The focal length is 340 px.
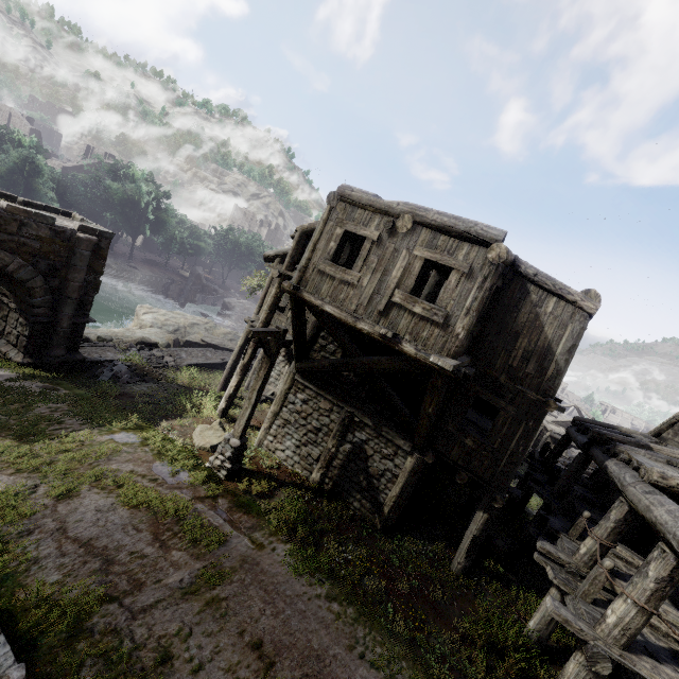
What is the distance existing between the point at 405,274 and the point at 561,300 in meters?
4.20

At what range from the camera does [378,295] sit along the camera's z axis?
27.7 feet

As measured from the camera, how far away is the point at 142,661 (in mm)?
4961

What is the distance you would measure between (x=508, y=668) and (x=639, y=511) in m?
4.26

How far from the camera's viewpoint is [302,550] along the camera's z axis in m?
8.12

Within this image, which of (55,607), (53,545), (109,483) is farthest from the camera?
(109,483)

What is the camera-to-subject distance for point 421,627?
744 cm

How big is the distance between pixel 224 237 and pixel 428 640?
6887 centimetres

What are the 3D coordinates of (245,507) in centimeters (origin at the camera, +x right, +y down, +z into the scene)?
(-245, 439, 887)

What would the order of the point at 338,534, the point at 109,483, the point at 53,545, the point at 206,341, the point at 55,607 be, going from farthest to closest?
the point at 206,341
the point at 338,534
the point at 109,483
the point at 53,545
the point at 55,607

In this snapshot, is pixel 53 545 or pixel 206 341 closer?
pixel 53 545

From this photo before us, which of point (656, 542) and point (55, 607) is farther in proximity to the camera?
point (656, 542)

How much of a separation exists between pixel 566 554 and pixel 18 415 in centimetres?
1429

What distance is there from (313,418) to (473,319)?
249 inches

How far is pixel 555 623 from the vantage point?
7.64 metres

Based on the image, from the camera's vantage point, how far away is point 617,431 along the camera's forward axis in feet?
45.1

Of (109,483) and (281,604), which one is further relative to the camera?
(109,483)

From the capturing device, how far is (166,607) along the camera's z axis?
579 cm

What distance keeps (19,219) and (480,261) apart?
1387 cm

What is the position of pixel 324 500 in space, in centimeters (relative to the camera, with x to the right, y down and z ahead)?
(-47, 495, 1046)

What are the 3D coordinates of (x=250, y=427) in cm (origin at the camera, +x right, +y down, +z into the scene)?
(-364, 359, 1394)

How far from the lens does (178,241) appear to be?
56375 millimetres

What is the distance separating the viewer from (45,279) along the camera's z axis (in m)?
12.2
